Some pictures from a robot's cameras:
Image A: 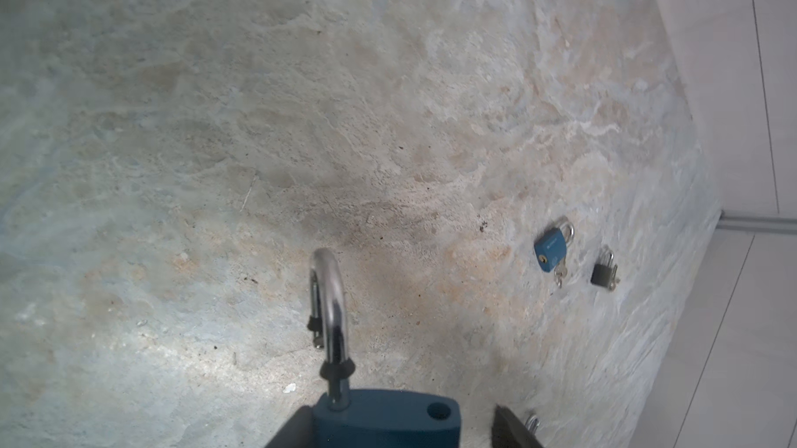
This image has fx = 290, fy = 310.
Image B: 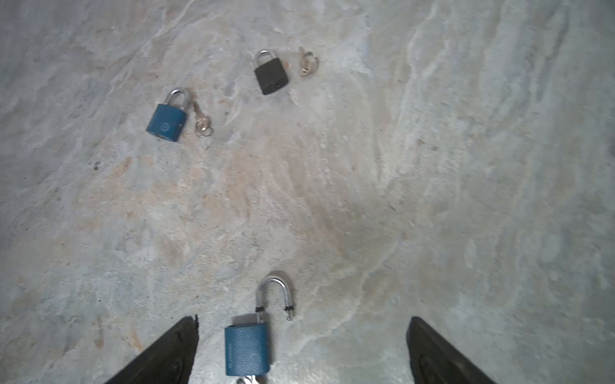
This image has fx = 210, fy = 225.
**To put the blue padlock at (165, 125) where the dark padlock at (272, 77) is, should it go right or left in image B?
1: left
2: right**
2

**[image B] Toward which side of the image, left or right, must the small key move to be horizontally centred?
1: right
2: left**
1

